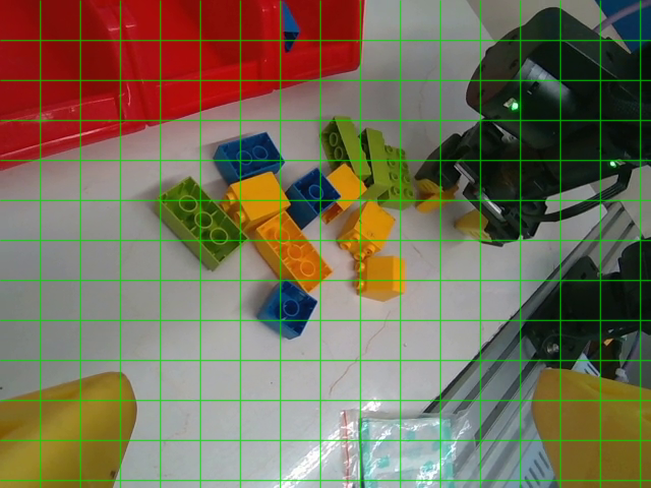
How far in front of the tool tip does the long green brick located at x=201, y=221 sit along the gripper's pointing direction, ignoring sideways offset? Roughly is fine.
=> 0.20m.
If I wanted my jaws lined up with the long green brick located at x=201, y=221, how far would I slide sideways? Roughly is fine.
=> 0.09m to the left.
